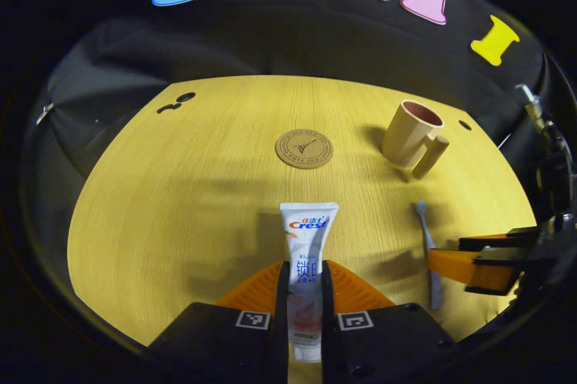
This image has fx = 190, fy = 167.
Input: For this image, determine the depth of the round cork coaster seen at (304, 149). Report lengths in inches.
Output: around 11.7in
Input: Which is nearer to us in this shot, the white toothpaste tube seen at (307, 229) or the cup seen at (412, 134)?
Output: the white toothpaste tube
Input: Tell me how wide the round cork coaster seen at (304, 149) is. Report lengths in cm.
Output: around 9.2cm
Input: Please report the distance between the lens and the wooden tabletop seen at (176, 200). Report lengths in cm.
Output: around 21.0cm
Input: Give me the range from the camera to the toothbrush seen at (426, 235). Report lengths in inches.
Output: around 8.6in
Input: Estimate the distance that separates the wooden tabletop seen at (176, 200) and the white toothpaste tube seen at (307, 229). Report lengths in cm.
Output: around 18.9cm
